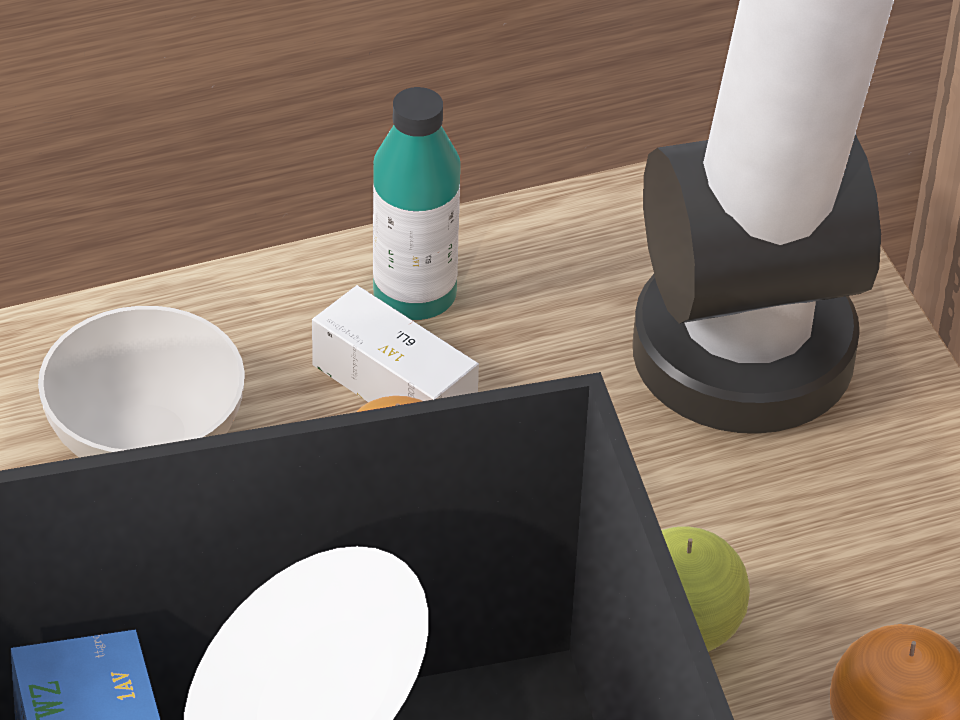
The Euclidean distance from the bottle located at (416,209) to the surface at (21,355) measures 26cm.
The surface at (714,262) and the bowl located at (140,380) are 36cm apart.
Relative to the camera, the bottle located at (416,209) sits at a depth of 187cm.
From the lens, the box located at (386,352) is about 186cm away.
